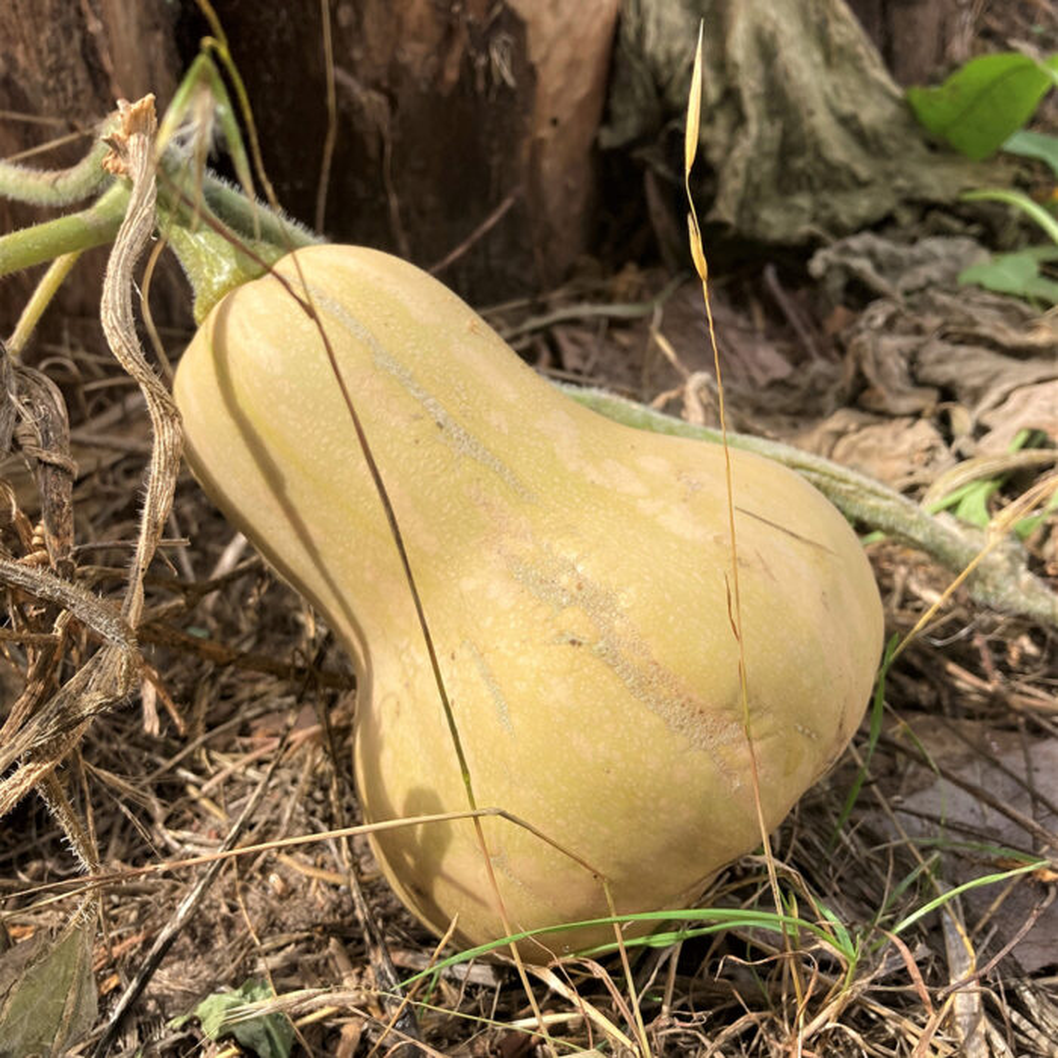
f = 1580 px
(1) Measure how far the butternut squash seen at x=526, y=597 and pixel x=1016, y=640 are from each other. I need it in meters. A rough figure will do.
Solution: 0.23 metres
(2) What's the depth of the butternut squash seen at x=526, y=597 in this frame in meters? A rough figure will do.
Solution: 0.43 metres
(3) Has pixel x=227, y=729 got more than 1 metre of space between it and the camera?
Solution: Nope
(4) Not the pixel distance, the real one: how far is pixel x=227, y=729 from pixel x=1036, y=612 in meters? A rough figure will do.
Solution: 0.28 metres
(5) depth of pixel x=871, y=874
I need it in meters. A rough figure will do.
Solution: 0.48 metres
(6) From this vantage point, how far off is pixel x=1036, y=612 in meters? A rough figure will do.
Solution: 0.55 metres
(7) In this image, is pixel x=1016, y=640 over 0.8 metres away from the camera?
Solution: Nope
